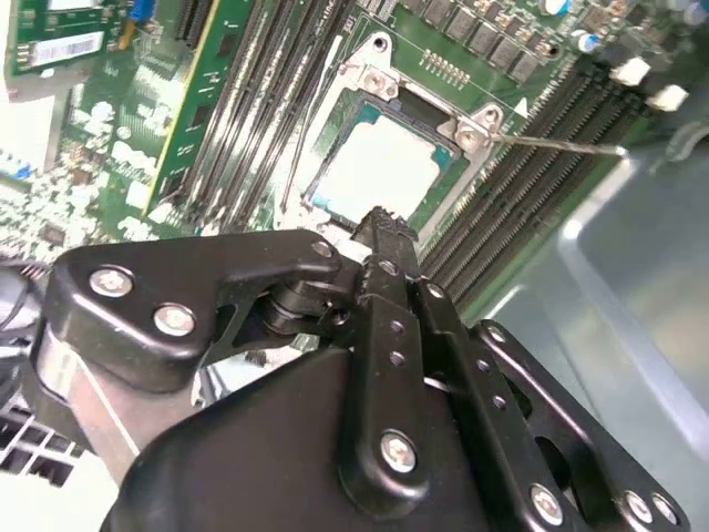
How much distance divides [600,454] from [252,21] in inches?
7.03

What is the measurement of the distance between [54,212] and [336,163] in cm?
14.7

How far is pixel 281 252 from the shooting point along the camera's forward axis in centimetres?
10.4

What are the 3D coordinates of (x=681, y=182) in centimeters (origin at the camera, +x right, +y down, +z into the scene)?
(12.8, -3.2, 16.9)

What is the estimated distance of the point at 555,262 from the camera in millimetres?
210

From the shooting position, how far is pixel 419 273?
13.9 centimetres

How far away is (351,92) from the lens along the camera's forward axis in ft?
0.601

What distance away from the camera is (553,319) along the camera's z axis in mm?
195

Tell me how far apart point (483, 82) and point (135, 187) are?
16.6 cm

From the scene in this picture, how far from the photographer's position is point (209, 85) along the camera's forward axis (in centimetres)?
16.9

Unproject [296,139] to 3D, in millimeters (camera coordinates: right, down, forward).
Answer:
(-25, -55, 194)

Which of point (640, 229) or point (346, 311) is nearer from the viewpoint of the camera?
point (346, 311)

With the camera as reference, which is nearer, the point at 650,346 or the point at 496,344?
the point at 496,344

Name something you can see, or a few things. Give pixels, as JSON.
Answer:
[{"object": "thin wire locking lever", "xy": [559, 144]}]

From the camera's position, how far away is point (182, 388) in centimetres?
7.0

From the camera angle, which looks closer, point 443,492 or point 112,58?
point 443,492

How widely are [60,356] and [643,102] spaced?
212 millimetres

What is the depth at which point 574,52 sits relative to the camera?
17.2 centimetres
